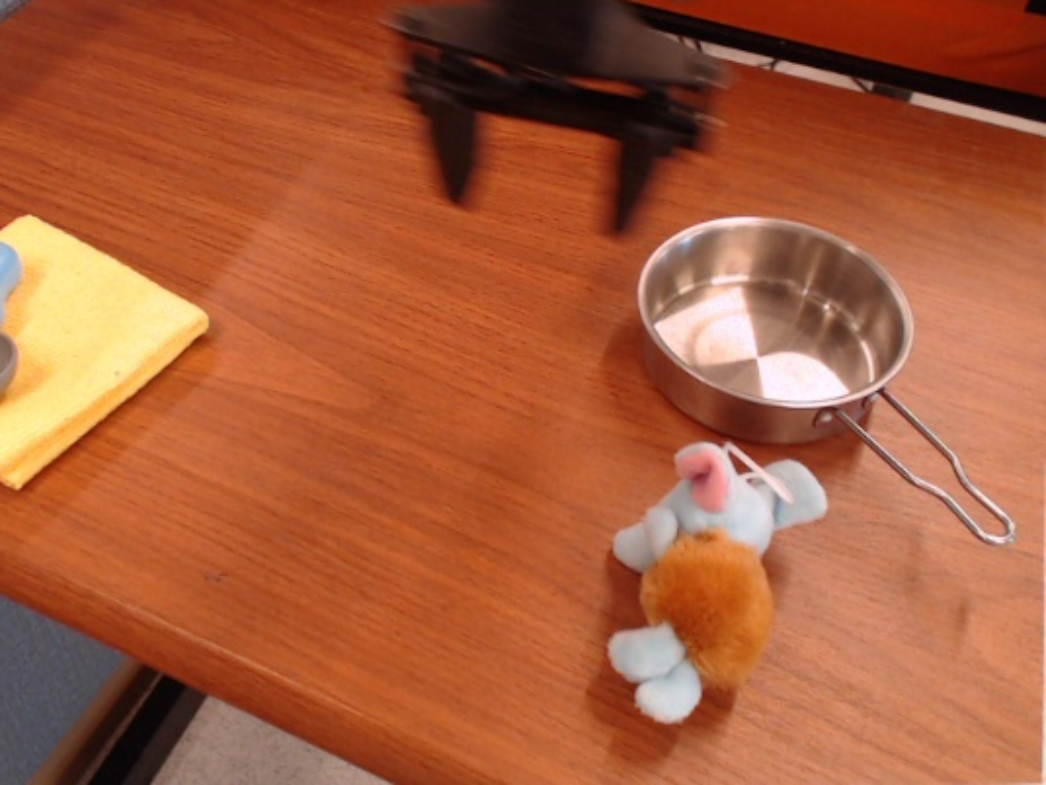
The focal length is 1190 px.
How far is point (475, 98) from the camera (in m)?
0.38
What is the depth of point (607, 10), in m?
0.35
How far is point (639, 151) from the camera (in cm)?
36.1
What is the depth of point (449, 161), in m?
0.39
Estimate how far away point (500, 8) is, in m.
0.37
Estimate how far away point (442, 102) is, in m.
0.37
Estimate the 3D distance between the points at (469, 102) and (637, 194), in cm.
6.0
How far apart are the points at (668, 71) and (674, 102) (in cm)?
1.1
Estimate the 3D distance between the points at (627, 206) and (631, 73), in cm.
4.9
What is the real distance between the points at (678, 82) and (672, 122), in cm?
1.3
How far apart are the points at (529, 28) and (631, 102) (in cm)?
4.4
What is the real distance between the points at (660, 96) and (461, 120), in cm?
6.2
